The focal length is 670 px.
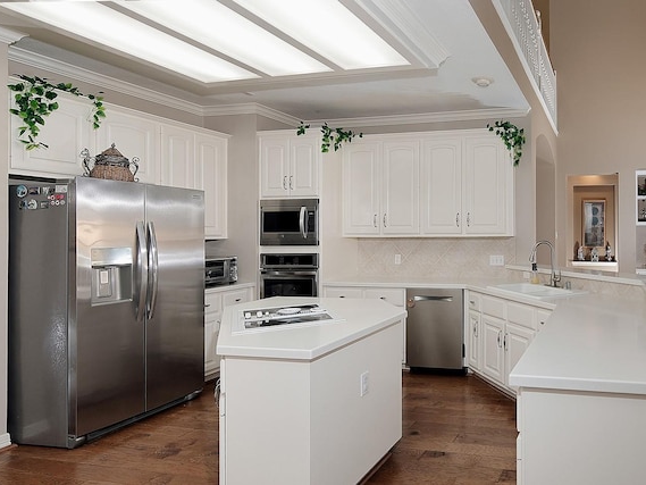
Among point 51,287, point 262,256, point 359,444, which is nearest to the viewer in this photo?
point 359,444

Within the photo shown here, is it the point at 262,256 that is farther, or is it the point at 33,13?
the point at 262,256

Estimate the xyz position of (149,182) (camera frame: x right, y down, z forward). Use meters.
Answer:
(-1.40, -0.49, 5.40)

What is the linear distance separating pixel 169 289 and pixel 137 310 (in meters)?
0.41

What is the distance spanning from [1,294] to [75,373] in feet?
2.17

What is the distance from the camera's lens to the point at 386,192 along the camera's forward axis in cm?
682

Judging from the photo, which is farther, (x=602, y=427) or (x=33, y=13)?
(x=33, y=13)

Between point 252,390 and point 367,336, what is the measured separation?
33.0 inches

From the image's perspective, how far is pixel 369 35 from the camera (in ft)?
13.5

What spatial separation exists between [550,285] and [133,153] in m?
3.50

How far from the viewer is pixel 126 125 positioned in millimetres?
5112

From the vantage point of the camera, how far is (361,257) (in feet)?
24.0

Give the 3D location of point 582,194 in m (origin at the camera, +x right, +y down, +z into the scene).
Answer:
(4.34, -0.80, 11.12)

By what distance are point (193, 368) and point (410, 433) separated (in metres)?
1.81

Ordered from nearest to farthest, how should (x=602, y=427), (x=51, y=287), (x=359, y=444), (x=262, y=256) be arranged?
(x=602, y=427) → (x=359, y=444) → (x=51, y=287) → (x=262, y=256)

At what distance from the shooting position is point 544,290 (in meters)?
5.41

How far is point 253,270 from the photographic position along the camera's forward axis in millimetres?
6471

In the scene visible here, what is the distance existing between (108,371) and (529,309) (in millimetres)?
2976

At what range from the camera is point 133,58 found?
4387 mm

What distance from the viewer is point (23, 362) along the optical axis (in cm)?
419

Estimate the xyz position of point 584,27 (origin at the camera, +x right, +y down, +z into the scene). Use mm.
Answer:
(3826, -3144, 9754)

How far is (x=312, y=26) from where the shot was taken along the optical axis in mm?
3962
